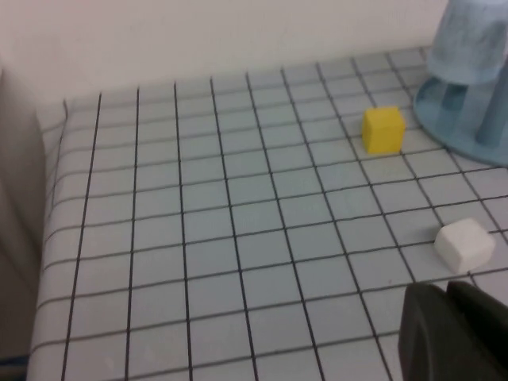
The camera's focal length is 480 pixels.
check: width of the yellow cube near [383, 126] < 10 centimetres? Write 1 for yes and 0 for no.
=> 1
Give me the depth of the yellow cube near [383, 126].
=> 21 inches
